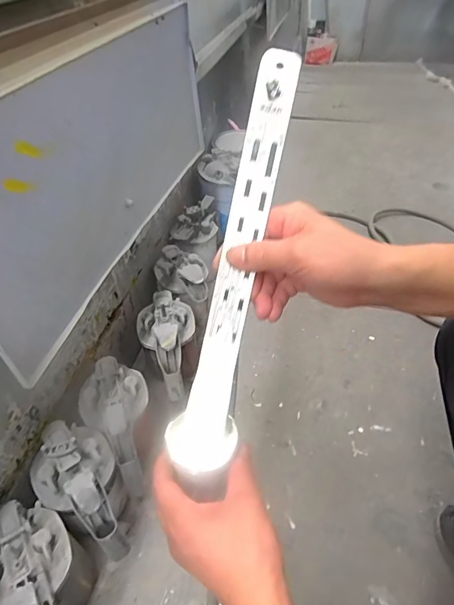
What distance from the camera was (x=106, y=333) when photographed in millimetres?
778

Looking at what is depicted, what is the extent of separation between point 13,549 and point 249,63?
1602 mm

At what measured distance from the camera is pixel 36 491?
1.840 ft

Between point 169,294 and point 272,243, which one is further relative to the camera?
point 169,294

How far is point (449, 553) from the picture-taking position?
60.8 cm

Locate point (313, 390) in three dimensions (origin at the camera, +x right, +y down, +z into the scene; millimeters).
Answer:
(173, 177, 820)

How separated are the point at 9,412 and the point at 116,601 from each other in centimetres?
31.3

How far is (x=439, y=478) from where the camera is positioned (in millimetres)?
698

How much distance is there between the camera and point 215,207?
107.3 cm

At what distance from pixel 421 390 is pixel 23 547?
72.2 cm

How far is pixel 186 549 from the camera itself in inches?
12.31

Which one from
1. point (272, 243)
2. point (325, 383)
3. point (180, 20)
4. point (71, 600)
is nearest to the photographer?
point (272, 243)

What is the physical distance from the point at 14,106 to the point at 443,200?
1.384 metres

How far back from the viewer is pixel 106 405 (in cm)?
62.0

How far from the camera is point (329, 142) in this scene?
1644 mm

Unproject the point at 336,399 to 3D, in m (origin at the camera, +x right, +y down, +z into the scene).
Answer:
(0.216, 0.191, 0.805)

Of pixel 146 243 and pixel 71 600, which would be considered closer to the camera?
pixel 71 600

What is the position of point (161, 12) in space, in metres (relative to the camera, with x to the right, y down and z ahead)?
(-0.102, -0.451, 0.634)

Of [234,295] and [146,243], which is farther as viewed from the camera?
[146,243]

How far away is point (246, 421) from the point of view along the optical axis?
788mm

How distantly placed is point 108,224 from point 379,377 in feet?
1.981

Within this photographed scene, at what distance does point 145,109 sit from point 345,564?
78.3cm

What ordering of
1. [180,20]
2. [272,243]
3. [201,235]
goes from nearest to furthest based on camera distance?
[272,243], [180,20], [201,235]
